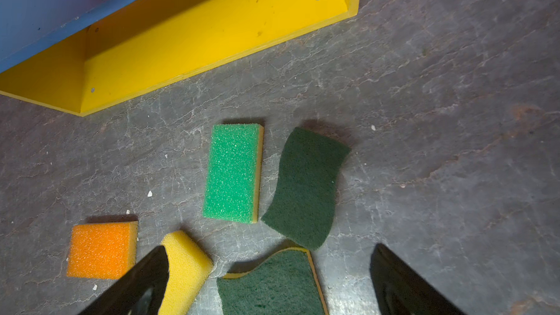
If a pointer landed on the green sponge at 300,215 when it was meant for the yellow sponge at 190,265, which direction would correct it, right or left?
left
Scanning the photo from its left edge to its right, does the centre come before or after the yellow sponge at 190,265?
after
